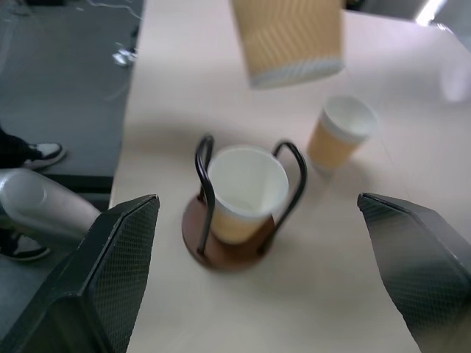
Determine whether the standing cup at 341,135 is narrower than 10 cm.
yes
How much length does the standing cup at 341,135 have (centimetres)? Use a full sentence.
Physically, the standing cup at 341,135 is about 10.1 cm in length.
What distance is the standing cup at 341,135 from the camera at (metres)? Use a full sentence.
The distance from the camera to the standing cup at 341,135 is 0.346 m.
